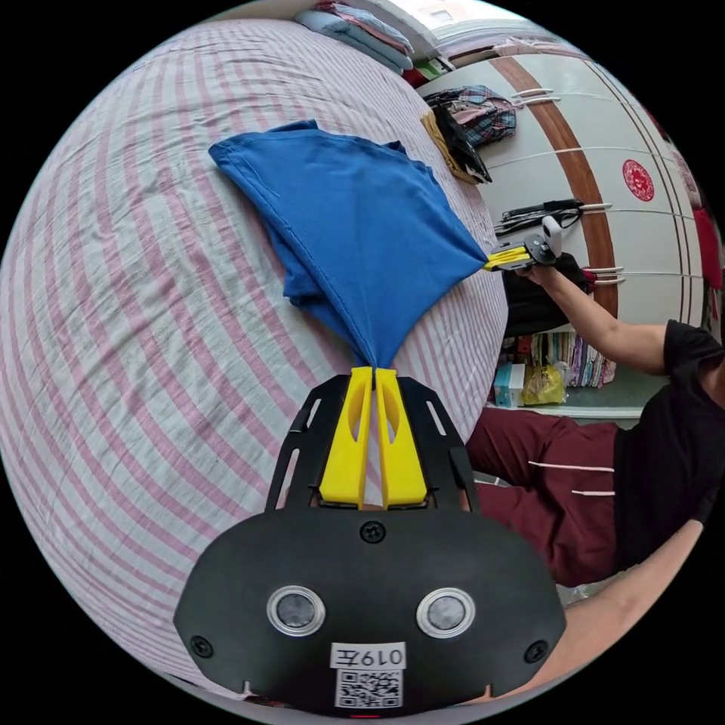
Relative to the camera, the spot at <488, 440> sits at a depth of 58cm.
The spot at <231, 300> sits 18cm from the camera.
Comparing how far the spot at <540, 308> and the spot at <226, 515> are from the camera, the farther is the spot at <540, 308>.
